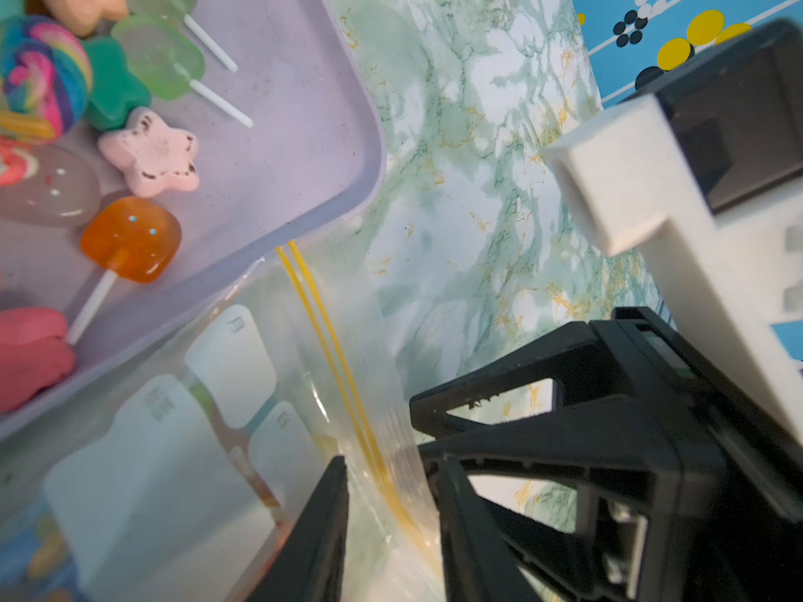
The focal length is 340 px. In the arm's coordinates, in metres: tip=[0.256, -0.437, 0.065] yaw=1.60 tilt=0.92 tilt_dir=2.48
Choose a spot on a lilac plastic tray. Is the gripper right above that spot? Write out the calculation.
Lilac plastic tray: at (292, 172)
Going straight down, the gripper lands at: (310, 440)
Offset right in the picture ≈ -0.014 m
Offset up in the picture ≈ 0.098 m
Picture right, in the arm's axes = (cos(yaw), sin(yaw)) = (cos(1.60), sin(1.60)) = (-0.029, 1.000)
Picture up, in the arm's axes = (-sin(yaw), cos(yaw)) = (-1.000, -0.029)
Move = offset right × picture right + offset up × picture up = -0.014 × (-0.029, 1.000) + 0.098 × (-1.000, -0.029) = (-0.098, -0.017) m
Goal = tip + move = (0.256, -0.437) + (-0.098, -0.017) = (0.158, -0.454) m
Distance to move = √((-0.098)² + (-0.017)²) = 0.099 m
Lined up (within 0.02 m)? 0.099 ≥ 0.02, so no
